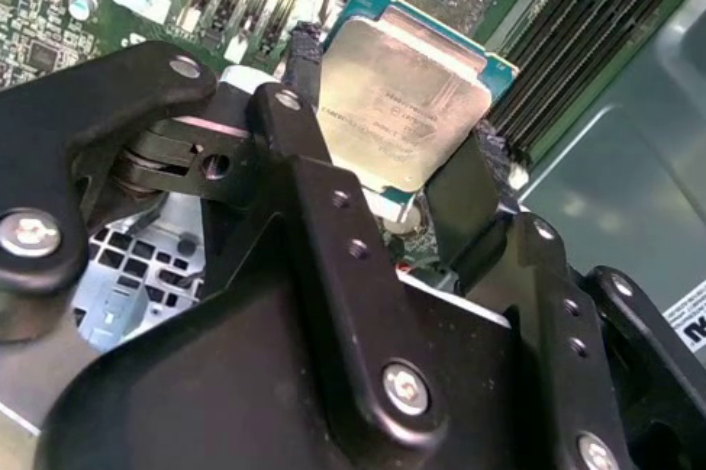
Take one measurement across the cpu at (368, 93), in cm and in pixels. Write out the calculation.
Real size ≈ 4.1 cm
Edge pixels: (320, 65), (457, 147)
Size in pixels = √((457 - 320)² + (147 - 65)²) = 160 px
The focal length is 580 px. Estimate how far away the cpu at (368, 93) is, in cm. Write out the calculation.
Depth = focal length × real size / size in pixels = 580 × 4.1 / 160 = 14.9 cm
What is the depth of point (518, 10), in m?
0.227
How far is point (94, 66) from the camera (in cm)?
9.3
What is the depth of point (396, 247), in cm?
30.0
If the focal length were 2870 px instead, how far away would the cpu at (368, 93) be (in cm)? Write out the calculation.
Depth = focal length × real size / size in pixels = 2870 × 4.1 / 160 = 73.5 cm
